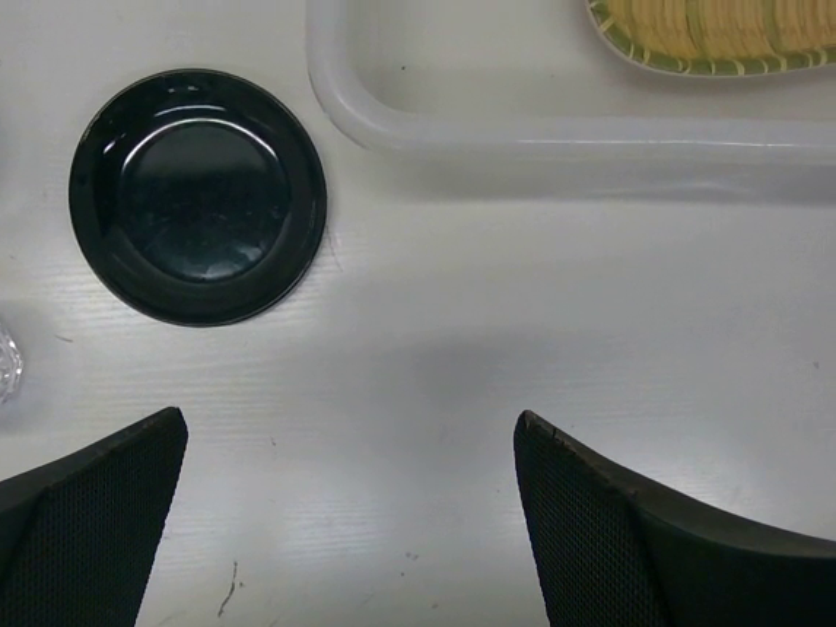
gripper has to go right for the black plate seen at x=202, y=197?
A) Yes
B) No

B)

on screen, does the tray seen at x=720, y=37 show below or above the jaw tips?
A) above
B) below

A)

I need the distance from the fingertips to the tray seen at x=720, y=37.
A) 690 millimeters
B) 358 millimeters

B)

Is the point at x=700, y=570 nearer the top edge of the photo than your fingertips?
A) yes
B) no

B)

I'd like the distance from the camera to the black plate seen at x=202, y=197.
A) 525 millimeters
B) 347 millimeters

B)

